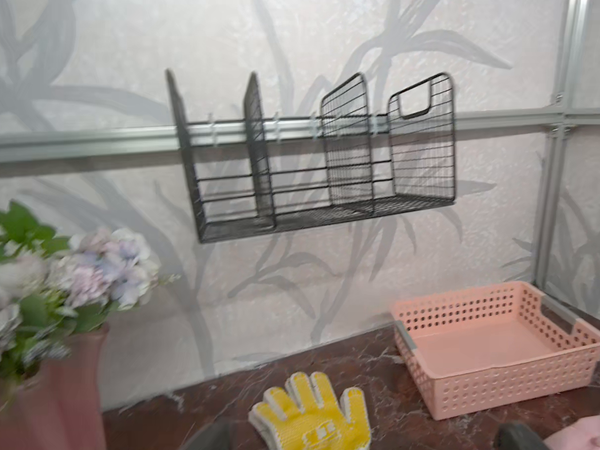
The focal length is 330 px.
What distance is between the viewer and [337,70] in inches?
23.08

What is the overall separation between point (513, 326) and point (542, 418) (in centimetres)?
21.5

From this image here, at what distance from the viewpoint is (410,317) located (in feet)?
2.00

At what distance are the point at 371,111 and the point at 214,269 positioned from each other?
386 mm

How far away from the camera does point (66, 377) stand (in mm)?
345

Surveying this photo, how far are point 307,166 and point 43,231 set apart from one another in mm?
358

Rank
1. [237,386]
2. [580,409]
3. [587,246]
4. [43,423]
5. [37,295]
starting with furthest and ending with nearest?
[587,246]
[237,386]
[580,409]
[43,423]
[37,295]

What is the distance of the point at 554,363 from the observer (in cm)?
41.5

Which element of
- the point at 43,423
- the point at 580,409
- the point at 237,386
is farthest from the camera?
the point at 237,386

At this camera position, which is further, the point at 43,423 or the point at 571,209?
the point at 571,209

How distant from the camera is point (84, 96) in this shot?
52.7cm

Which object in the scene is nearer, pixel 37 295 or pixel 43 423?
pixel 37 295

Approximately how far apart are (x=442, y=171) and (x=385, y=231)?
172mm

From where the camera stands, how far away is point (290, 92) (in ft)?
1.90

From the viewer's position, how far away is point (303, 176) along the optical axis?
604 millimetres

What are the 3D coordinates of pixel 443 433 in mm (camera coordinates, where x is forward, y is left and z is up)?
(417, -199, -273)

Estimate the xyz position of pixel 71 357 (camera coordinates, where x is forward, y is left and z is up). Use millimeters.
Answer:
(344, 206, -117)

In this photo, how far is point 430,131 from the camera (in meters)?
0.63

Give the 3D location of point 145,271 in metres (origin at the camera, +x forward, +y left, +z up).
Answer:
(0.364, 0.149, -0.045)

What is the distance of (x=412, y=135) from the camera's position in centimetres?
63.0

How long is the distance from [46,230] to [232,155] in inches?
9.71

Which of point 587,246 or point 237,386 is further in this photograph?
point 587,246

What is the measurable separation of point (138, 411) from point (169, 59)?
50.7cm
